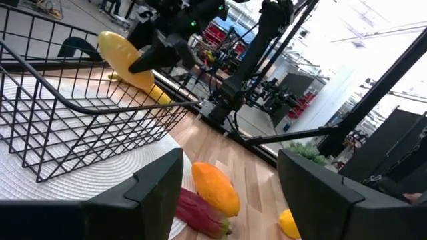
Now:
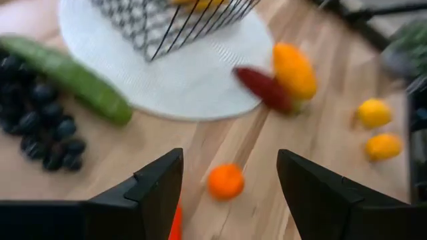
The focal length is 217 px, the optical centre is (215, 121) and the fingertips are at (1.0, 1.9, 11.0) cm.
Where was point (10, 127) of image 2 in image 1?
out of view
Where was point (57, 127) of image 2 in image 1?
out of view
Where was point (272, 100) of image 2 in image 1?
[199, 220]
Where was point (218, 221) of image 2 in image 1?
out of view
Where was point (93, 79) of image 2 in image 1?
out of view
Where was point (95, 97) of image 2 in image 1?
out of view
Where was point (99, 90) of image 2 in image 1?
out of view
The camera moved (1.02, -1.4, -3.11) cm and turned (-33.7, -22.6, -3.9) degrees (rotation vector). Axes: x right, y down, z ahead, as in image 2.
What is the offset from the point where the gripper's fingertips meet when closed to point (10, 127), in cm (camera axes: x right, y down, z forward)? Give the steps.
Same point in image 1: out of view, so can't triangulate
Depth by eye ≈ 19.9 cm
Right of the camera ≈ -19.0 cm
Down from the camera ≈ 0.5 cm
From the fingertips = (right, down, depth) - fingertips = (-19.0, 0.5, 19.9) - (1.0, 1.9, 11.0) = (-20.0, -1.4, 8.9) cm
Would the fingertips close on that exact spot? no
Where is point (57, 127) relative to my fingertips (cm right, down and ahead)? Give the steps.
Same point in image 1: out of view, so can't triangulate
Depth by eye ≈ 21.6 cm
Right of the camera ≈ -15.9 cm
Down from the camera ≈ 0.6 cm
From the fingertips = (right, down, depth) - fingertips = (-15.9, 0.6, 21.6) - (1.0, 1.9, 11.0) = (-16.9, -1.3, 10.6) cm
Would the fingertips close on that exact spot? no
